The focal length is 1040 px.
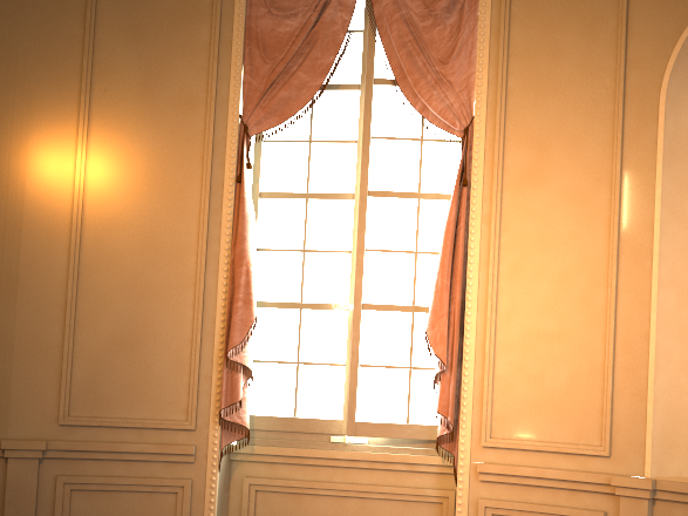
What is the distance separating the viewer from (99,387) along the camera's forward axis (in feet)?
18.6

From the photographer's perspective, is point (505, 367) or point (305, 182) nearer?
point (505, 367)

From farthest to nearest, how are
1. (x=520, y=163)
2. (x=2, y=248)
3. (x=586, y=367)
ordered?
1. (x=2, y=248)
2. (x=520, y=163)
3. (x=586, y=367)

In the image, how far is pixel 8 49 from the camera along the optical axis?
19.0ft

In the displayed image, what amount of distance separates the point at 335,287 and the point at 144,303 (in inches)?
40.3

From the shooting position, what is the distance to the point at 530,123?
5.30m

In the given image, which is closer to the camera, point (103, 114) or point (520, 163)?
point (520, 163)

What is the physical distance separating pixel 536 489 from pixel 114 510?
7.36ft

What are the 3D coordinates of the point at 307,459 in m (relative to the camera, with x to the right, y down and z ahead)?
(-0.20, 1.11, 5.75)

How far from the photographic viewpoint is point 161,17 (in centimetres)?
592

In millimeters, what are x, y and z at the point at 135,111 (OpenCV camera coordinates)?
(-1111, -780, 5857)

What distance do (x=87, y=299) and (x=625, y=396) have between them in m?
2.87

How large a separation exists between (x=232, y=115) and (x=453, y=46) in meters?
1.26

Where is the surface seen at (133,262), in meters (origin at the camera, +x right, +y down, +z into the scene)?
(-1.12, 0.03, 5.77)

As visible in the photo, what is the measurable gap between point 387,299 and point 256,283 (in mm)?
714

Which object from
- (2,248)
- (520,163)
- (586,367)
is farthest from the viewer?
(2,248)

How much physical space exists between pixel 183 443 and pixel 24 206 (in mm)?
1492

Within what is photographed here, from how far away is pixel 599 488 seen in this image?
15.7ft

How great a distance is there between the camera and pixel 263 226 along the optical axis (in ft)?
19.7

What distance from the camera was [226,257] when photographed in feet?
18.9

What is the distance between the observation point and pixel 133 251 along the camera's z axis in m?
5.77

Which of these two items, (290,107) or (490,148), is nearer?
(490,148)

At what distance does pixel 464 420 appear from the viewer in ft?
17.3
